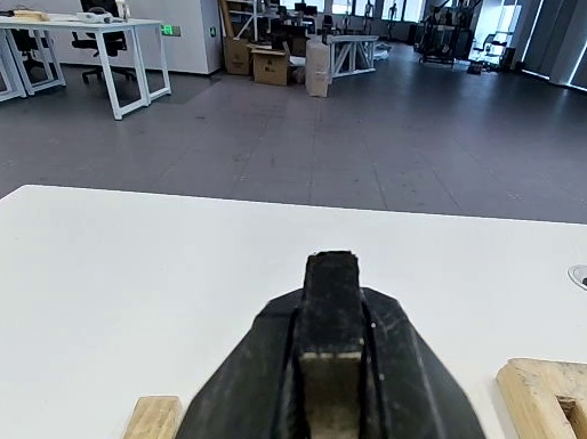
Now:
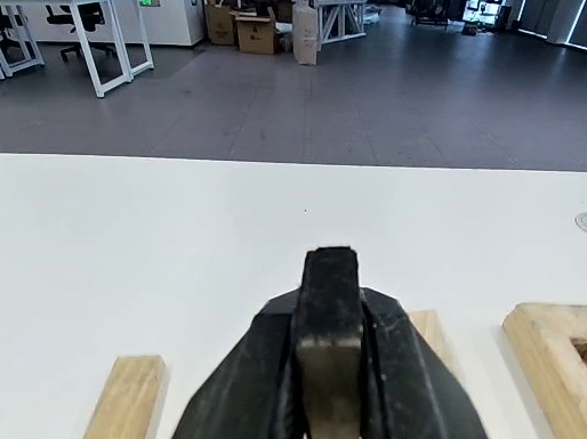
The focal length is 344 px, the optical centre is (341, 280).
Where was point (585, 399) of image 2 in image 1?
out of view
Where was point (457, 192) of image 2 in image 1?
[457, 241]
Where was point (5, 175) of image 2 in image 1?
[34, 209]
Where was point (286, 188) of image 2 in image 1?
[296, 232]
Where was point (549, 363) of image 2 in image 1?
[537, 421]
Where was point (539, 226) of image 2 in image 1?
[533, 278]
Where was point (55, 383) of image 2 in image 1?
[80, 421]
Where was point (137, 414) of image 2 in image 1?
out of view
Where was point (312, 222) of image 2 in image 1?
hidden
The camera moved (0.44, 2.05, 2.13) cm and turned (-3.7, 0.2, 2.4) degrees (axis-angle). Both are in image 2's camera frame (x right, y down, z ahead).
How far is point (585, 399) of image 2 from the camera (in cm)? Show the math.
In image 1: out of view, so can't triangulate
Depth by eye ~ 17.6 cm
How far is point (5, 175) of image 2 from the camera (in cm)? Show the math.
In image 1: (34, 209)
Lens distortion: small
Without the rotation = (34, 209) rotated by (3.7, -0.2, -2.4) degrees = (24, 199)
Disparity in y = 199 - 175 = 24 px
Pixels from centre = 199 - 280 = -81 px
Depth = (focal length * move down - pixels from centre * move ahead) / disparity = (344 * 2.05 - (-81) * 2.13) / 24 = (705.2 - (-172.53)) / 24 = 877.73 / 24 = 36.6 cm
